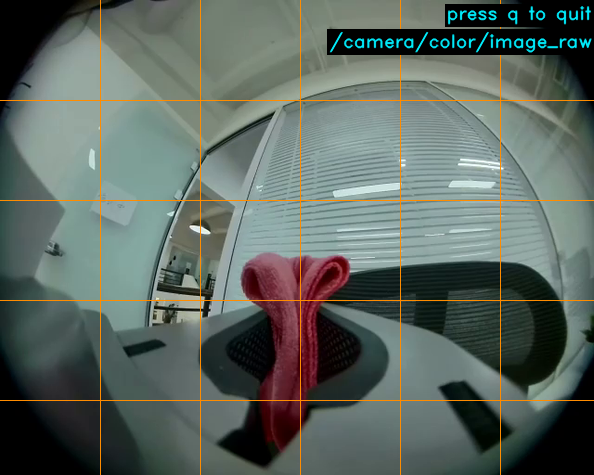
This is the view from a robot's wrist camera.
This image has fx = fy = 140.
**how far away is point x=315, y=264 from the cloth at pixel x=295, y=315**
Approx. 3.3 cm.

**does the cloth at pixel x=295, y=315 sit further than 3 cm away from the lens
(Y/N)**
Y.

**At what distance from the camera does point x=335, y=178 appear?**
Approx. 42.5 cm.

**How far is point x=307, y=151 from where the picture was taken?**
Approx. 53.8 cm.

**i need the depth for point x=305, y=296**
Approx. 7.6 cm.

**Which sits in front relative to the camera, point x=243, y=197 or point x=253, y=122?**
Point x=243, y=197.

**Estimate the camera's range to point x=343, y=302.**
Approx. 12.4 cm.

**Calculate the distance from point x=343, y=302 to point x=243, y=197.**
Approx. 51.1 cm.

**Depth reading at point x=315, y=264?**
Approx. 8.8 cm.

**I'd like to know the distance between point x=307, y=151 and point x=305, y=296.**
Approx. 60.0 cm.

